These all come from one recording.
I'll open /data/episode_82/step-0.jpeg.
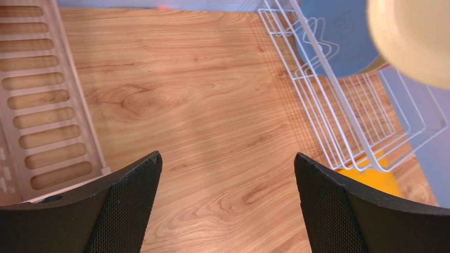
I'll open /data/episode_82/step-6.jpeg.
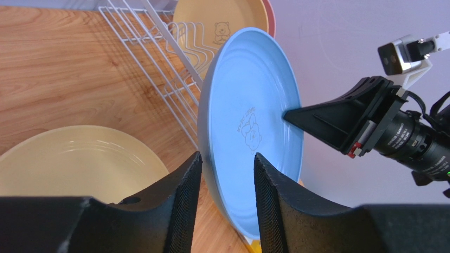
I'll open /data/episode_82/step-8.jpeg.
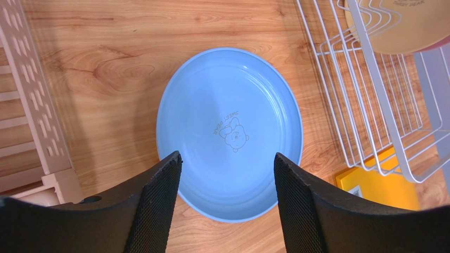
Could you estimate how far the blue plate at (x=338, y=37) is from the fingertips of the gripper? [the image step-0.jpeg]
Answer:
Around 16.4 inches to the blue plate at (x=338, y=37).
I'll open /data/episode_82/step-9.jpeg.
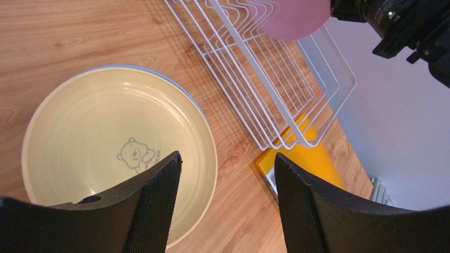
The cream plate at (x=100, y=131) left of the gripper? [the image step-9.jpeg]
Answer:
yep
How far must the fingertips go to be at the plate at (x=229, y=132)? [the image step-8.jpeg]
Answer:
The fingertips are 5.6 inches from the plate at (x=229, y=132).
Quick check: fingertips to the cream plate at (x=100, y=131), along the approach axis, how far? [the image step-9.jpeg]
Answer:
3.3 inches in the pointing direction.
